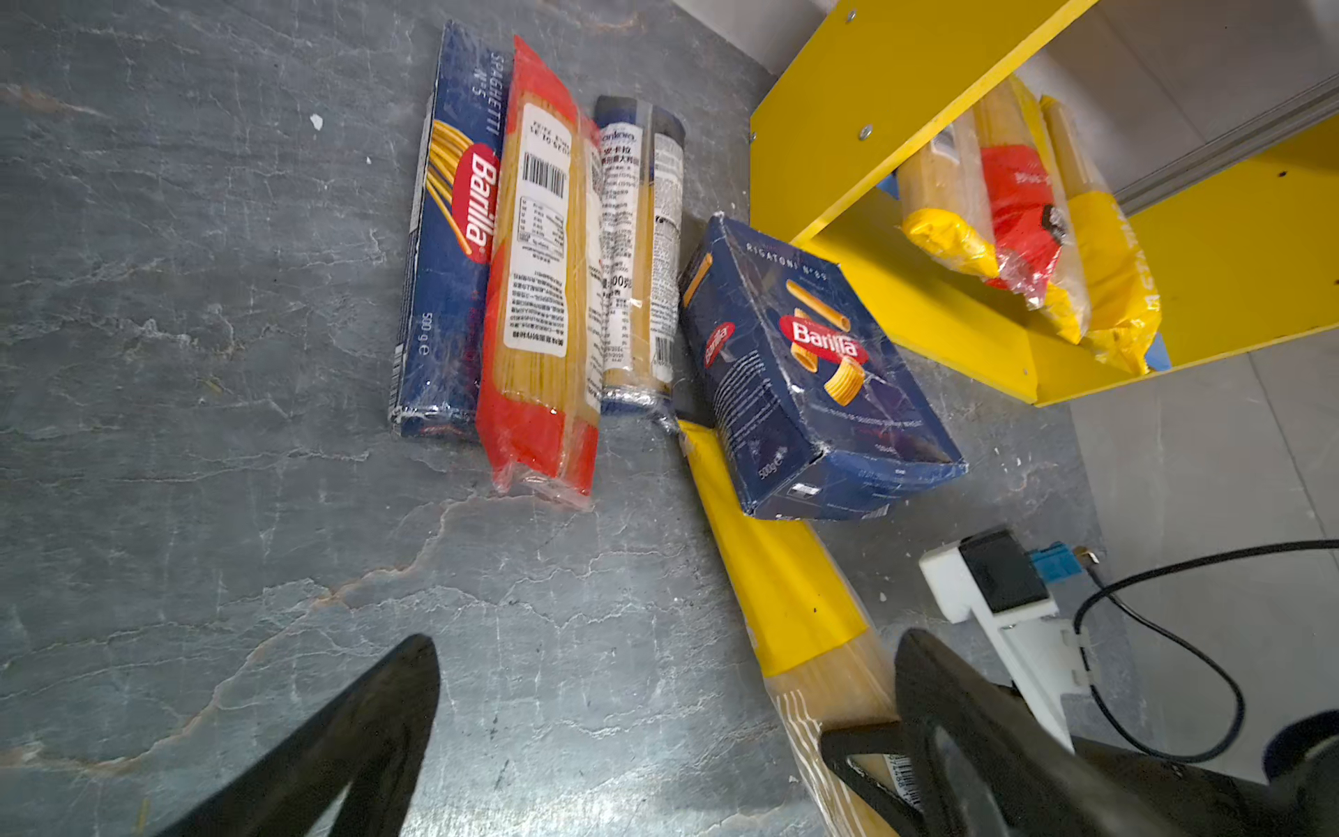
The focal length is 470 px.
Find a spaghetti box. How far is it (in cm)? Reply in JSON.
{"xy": [834, 440], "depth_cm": 26.7}
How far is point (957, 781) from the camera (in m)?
0.080
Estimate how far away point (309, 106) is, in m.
0.295
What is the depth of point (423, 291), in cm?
26.1
